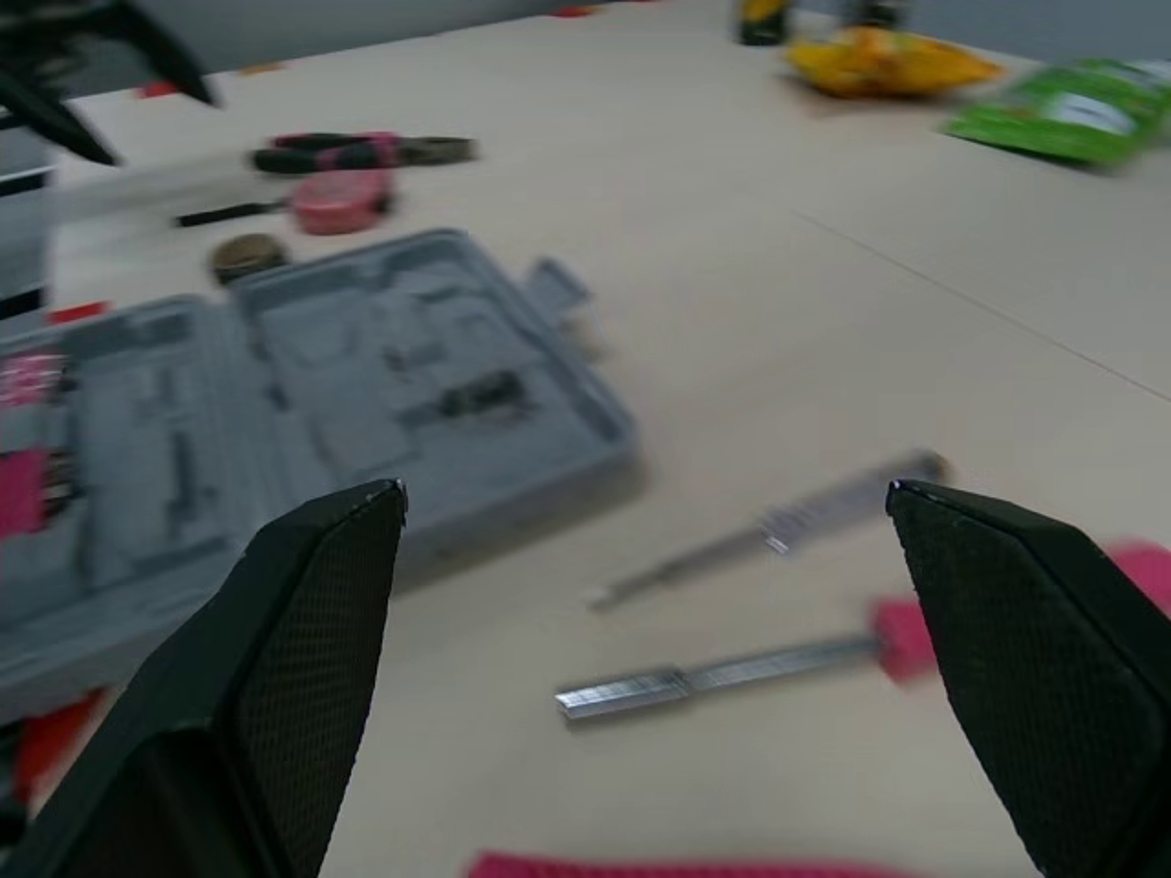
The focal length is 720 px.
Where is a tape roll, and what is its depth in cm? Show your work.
Pixel: (249, 255)
Opposite edges: (211, 267), (279, 244)
Span in pixels = sqrt((279 - 211)**2 + (267 - 244)**2) = 72 px
Physical span ~ 3.8 cm
Depth = focal length * physical span / span in pixels = 720 * 3.8 / 72 = 38.0 cm
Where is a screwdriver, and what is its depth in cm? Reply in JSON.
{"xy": [897, 641], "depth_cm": 18.6}
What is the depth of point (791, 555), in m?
0.217
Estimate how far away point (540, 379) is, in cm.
28.1
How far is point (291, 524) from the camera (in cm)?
8.0
